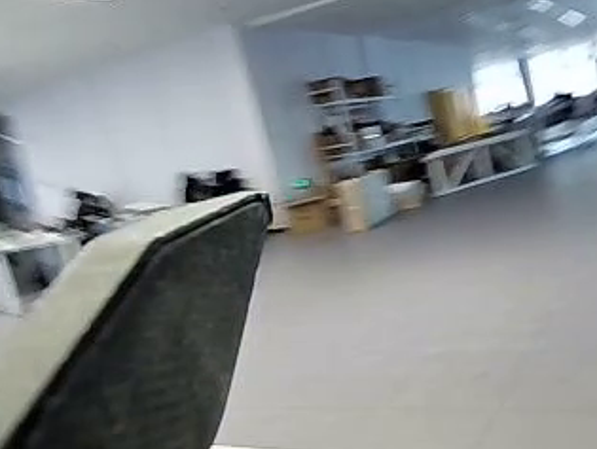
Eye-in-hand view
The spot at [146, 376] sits 73mm from the camera.
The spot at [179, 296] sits 77mm from the camera.
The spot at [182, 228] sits 80mm from the camera.
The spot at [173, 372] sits 76mm from the camera.
